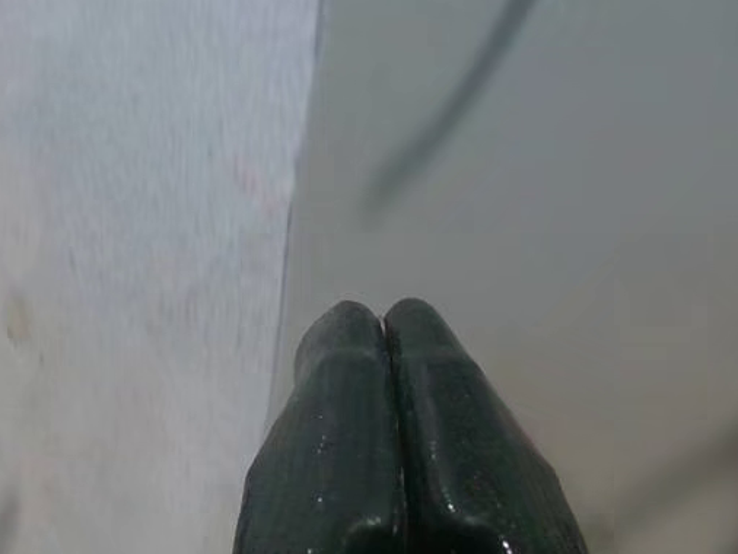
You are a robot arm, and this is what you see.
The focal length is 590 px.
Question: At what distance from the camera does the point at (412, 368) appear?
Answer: Maybe 7.3 cm.

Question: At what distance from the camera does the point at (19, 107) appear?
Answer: Maybe 17.1 cm.

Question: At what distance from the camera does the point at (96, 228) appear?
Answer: Maybe 16.0 cm.

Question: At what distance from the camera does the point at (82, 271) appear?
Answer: Maybe 16.8 cm.

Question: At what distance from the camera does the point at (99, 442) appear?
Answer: Maybe 18.0 cm.

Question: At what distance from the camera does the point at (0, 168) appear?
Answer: Maybe 18.4 cm.

